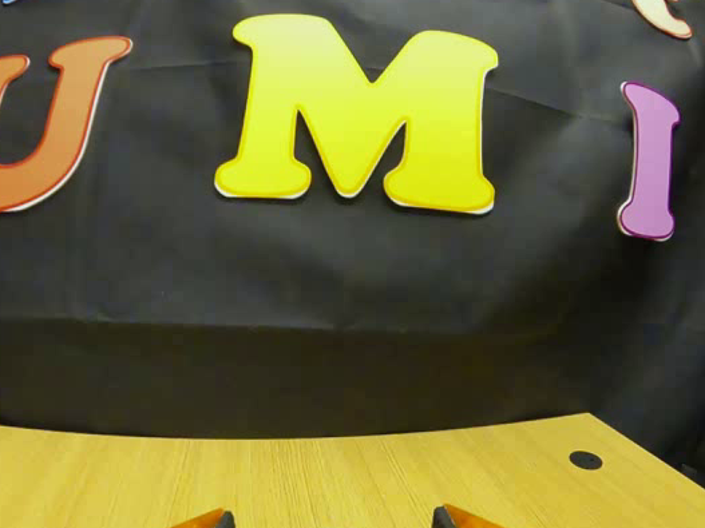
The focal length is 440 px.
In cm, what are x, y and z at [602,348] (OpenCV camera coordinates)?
(40.6, 13.5, 59.5)

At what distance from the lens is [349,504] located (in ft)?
1.248

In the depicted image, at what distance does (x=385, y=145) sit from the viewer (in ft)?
1.686

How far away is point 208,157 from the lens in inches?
18.78

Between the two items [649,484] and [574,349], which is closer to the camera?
[649,484]

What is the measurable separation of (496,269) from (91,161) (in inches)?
21.19

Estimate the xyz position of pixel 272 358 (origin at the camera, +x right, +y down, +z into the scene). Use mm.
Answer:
(-97, 128, 496)

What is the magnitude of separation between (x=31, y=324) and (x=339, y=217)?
40.9 cm

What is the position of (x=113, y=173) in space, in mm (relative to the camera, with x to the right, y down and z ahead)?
(-280, -137, 447)

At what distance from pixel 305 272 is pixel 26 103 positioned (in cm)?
47.8

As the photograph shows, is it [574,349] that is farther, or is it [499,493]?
[574,349]

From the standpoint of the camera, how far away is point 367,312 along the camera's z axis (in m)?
0.513

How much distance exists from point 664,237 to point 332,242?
0.547 m

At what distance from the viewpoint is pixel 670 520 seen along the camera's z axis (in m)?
0.321

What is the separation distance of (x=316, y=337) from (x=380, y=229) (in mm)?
168

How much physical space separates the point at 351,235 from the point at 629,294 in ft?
1.519

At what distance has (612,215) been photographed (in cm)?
56.7

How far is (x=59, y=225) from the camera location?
1.401ft

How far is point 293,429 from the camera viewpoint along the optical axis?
517mm

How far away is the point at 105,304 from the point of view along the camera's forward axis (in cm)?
44.1
